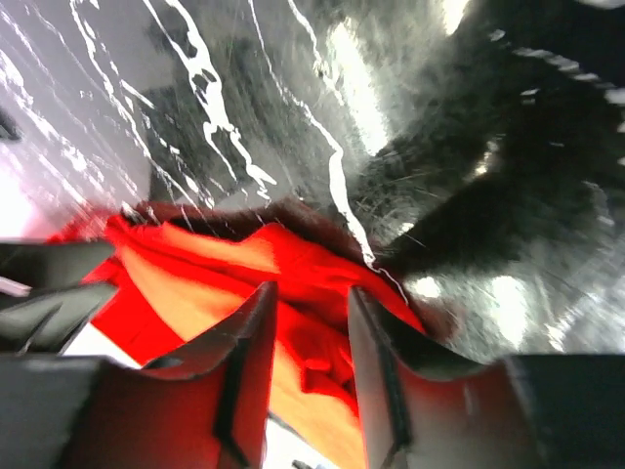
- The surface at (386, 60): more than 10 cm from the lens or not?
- nope
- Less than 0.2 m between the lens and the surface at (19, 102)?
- nope
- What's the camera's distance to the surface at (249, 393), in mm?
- 82 mm
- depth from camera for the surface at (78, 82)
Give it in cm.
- 17.7 cm
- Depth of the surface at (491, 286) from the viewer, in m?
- 0.105 m
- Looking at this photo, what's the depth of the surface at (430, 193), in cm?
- 9.5 cm
